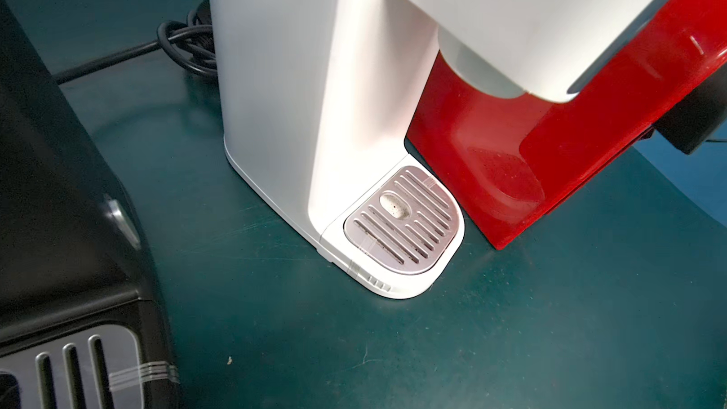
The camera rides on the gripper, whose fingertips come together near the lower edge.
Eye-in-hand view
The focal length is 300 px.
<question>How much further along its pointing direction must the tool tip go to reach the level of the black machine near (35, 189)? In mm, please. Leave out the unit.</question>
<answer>38</answer>
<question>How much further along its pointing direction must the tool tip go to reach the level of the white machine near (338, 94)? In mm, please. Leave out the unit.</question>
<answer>91</answer>
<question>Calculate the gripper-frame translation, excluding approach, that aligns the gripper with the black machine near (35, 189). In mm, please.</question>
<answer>left: 125; up: 53</answer>
